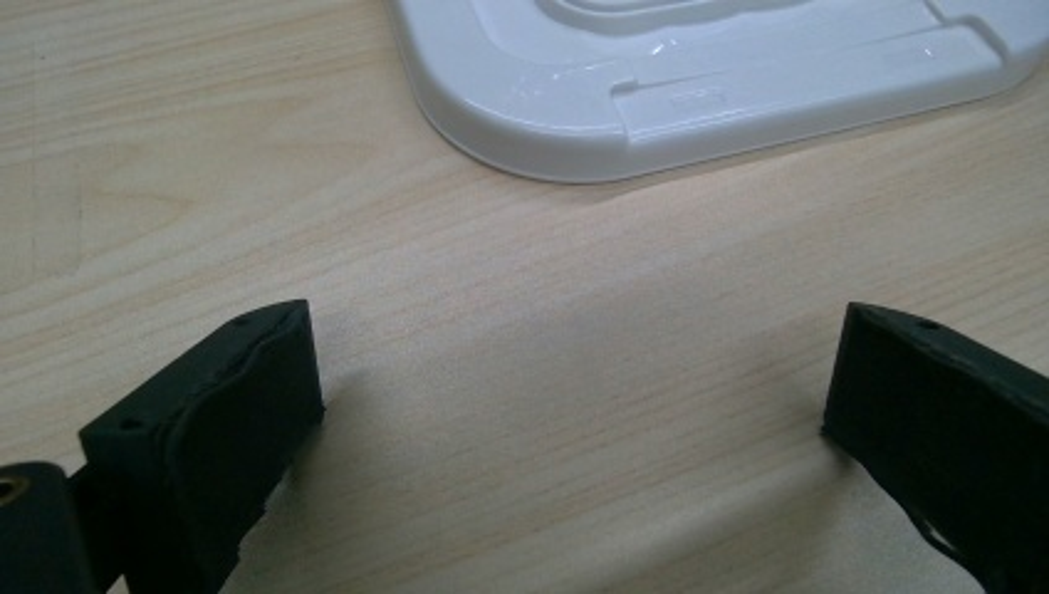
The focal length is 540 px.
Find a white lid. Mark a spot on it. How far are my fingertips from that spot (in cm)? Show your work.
Where the fingertips would meet: pixel (570, 332), depth ≈ 11.4 cm
White lid: pixel (577, 90), depth ≈ 11.7 cm
Ahead = object depth - fingertip depth = 11.7 - 11.4 = 0.3 cm
Right of the fingertips ≈ 0.2 cm
Down from the fingertips ≈ -5.3 cm
Straight-line distance = √(ahead² + right² + down²) = √(0.3² + 0.2² + (-5.3)²) = 5.3 cm
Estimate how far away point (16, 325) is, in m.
0.108
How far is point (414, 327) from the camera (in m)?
0.106
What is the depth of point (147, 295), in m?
0.110
